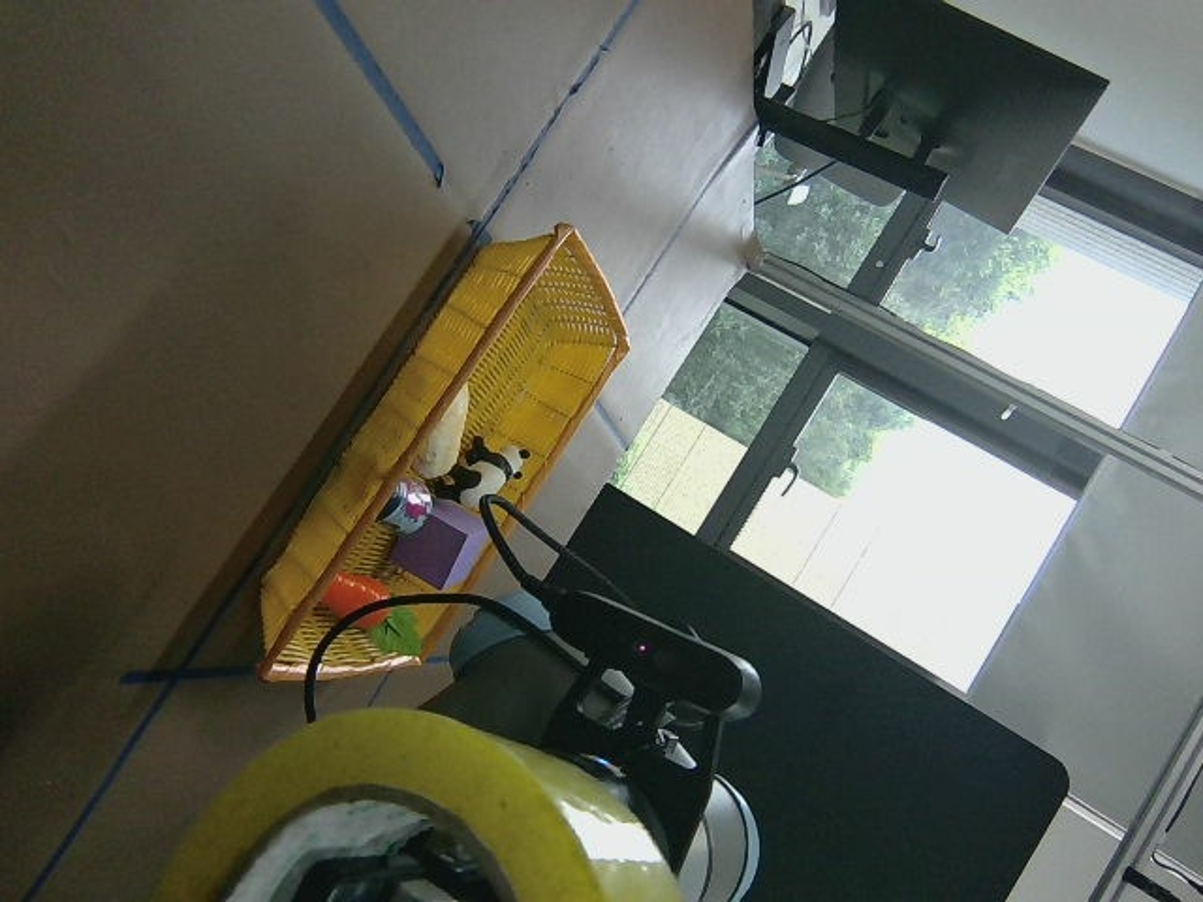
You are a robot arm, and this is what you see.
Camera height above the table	33.5 cm
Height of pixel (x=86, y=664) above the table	0.0 cm
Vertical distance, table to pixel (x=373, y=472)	4.0 cm
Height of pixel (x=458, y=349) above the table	4.2 cm
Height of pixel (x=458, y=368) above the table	5.2 cm
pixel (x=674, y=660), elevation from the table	31.1 cm
